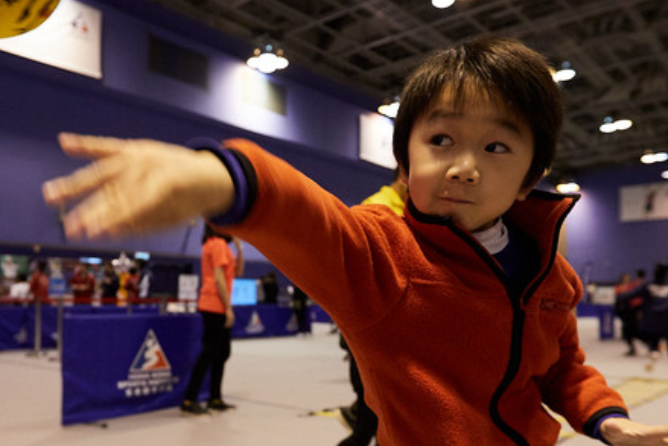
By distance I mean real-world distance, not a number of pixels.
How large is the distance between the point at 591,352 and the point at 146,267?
27.2 feet

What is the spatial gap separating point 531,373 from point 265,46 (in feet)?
36.0

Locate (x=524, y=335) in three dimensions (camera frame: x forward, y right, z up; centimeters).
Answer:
(94, 31, -19)

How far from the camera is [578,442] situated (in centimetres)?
397

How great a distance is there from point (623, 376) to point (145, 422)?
628 cm

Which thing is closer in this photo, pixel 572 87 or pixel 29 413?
pixel 29 413

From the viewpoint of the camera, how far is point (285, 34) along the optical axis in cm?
1317

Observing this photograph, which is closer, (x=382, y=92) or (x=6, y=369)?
(x=6, y=369)

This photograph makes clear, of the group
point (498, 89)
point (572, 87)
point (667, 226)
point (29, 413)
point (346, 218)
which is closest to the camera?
point (346, 218)

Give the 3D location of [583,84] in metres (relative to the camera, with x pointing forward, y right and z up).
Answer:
(15.76, 6.47, 3.52)

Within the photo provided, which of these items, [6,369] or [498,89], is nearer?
[498,89]

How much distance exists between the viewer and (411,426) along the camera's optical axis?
881 millimetres

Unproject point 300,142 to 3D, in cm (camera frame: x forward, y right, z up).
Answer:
(1483, -92, 201)

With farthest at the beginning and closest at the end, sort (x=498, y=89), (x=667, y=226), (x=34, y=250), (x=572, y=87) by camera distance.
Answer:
(x=667, y=226), (x=572, y=87), (x=34, y=250), (x=498, y=89)

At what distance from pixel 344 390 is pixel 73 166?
7038 millimetres

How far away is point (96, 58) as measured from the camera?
1052 centimetres

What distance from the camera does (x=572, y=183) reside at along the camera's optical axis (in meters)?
22.6

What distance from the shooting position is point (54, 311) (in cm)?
951

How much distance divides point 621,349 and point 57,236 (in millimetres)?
11797

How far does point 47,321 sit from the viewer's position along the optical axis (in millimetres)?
9275

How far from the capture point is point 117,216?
1.78ft

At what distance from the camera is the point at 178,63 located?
12.1 meters

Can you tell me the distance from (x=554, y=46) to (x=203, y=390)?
11.7 meters
